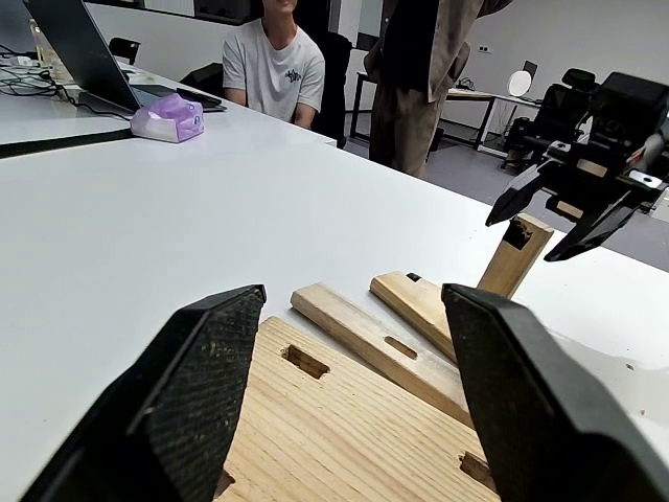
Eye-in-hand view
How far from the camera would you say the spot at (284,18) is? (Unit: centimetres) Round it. It's roughly 104 centimetres from the lens.
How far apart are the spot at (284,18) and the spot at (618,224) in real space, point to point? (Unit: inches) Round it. It comes to 47 inches.
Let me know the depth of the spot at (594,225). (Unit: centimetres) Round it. About 23 centimetres from the camera.
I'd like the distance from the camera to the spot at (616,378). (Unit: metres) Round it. 0.30 metres or so.
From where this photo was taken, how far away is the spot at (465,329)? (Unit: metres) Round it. Depth: 0.08 metres.
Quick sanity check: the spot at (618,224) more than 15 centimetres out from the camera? yes
